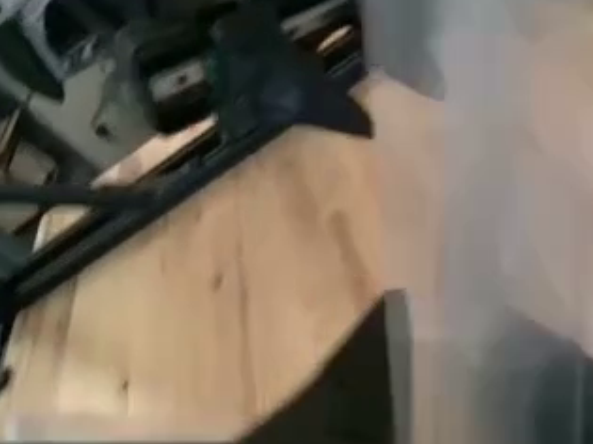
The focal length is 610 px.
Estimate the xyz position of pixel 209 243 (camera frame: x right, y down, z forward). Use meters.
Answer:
(-0.082, 0.021, 0.616)

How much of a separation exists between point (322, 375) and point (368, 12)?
29.5cm

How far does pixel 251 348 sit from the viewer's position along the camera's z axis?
1.592 feet

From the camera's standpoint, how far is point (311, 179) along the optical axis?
58.3cm

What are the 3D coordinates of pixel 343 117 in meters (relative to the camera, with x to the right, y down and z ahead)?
(0.022, -0.048, 0.282)

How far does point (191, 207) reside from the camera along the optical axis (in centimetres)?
68.2

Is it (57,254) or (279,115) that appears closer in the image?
(279,115)

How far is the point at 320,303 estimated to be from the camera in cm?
47.0

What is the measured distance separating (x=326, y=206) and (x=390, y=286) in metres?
0.129

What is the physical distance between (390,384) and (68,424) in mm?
564

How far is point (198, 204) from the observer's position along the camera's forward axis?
68.0cm

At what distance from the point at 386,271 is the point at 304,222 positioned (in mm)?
120

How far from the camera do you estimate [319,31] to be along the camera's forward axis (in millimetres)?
319

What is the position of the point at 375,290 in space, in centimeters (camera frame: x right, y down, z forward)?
(5.9, 5.0, 44.4)

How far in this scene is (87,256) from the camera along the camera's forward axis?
728mm

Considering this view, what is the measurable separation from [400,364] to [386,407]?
1.1 centimetres

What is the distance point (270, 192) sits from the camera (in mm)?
611

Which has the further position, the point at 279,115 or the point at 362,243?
the point at 362,243

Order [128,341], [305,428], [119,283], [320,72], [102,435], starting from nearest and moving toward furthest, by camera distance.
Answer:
[305,428]
[320,72]
[102,435]
[128,341]
[119,283]

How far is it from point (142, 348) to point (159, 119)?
0.325 meters

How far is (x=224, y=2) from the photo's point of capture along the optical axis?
29.1 cm

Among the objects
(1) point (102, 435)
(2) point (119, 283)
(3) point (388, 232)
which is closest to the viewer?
(3) point (388, 232)
